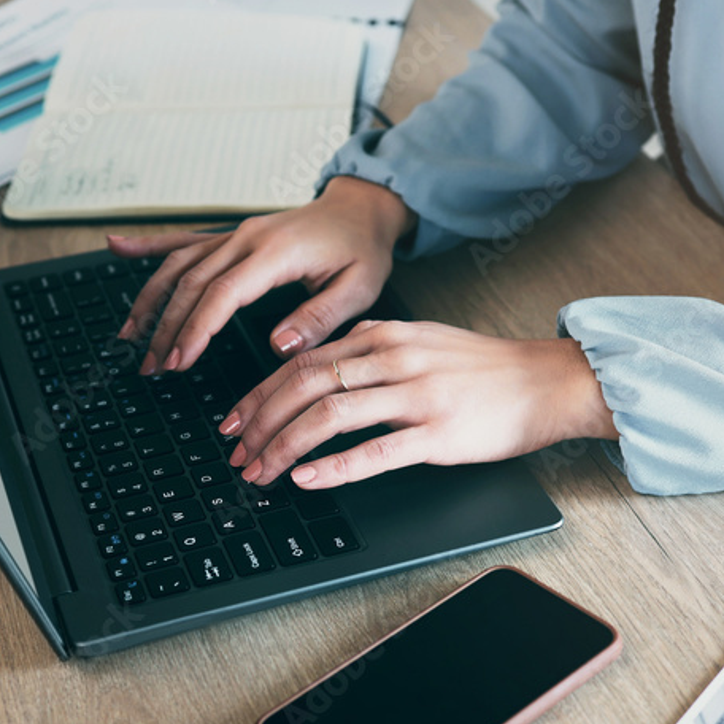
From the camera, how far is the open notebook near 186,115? Approx. 37.2 in.
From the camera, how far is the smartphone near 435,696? Approx. 22.1 in.
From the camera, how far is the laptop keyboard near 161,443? Approx. 26.6 in.
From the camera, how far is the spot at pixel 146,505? Approx. 25.3 in.
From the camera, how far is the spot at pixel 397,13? Approx. 43.4 in.
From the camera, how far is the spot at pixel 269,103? Approx. 37.8 in.
